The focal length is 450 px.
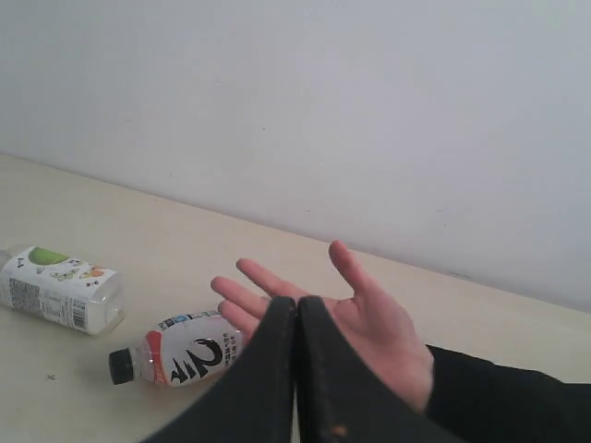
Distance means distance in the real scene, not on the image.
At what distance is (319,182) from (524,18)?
13.62 inches

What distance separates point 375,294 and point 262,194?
0.46 metres

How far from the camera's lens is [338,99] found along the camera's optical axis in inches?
25.60

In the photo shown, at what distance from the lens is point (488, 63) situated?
578 mm

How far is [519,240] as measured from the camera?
26.79 inches

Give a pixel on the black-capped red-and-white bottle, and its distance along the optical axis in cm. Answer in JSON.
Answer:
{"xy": [185, 349], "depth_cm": 44.2}

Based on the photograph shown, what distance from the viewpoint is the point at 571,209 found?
0.64 m

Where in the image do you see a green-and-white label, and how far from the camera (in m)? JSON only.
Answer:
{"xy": [57, 288], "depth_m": 0.496}

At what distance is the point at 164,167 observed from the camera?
0.79m

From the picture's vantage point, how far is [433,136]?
0.64 m

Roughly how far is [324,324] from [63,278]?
48.3cm

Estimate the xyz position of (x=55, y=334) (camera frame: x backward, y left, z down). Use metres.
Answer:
(-0.514, 0.266, 0.146)

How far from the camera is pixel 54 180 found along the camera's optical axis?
817mm

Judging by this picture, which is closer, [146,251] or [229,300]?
[229,300]

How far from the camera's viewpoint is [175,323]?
458 millimetres

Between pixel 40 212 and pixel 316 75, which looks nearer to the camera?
pixel 316 75

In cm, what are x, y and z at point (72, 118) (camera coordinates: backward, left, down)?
(-79.4, 38.3, -14.8)

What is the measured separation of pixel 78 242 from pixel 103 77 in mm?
269

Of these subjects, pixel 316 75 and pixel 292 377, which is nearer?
pixel 292 377
